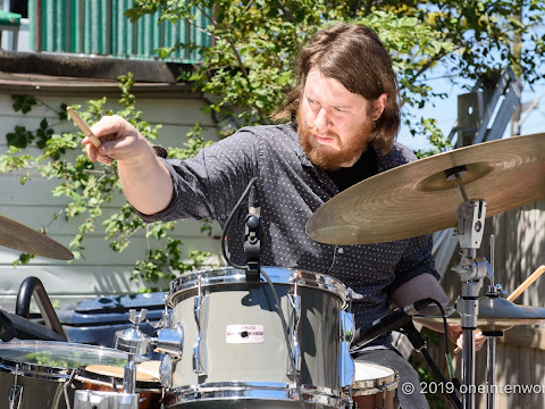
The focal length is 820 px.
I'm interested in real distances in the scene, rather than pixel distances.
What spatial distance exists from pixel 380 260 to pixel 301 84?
693mm

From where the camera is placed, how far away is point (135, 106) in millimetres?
5970

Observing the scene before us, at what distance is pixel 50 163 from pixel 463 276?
4003mm

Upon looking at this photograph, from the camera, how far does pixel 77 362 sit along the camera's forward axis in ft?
8.15

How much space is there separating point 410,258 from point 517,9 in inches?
141

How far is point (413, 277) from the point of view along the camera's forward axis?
3044 mm

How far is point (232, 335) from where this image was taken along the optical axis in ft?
6.60

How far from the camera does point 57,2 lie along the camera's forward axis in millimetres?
6147

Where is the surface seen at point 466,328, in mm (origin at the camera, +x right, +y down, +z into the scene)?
(554, 356, 2375)

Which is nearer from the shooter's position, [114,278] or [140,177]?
[140,177]

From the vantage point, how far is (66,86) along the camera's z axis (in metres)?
5.77

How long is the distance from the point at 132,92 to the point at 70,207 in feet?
3.16

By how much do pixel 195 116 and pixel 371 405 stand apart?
415 cm

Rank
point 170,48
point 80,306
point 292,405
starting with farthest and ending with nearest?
point 170,48 → point 80,306 → point 292,405

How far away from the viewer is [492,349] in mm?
2891

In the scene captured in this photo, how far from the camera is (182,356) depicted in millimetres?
2076

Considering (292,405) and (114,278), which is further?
(114,278)

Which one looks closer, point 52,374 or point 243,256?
point 52,374

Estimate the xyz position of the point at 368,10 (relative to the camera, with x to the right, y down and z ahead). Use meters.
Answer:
(0.70, -1.42, 6.04)

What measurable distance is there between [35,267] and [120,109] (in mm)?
1285

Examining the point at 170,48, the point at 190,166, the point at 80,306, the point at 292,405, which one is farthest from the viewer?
the point at 170,48

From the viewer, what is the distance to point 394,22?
15.9 feet

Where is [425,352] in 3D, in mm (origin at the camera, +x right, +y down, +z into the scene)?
(465, 452, 2522)
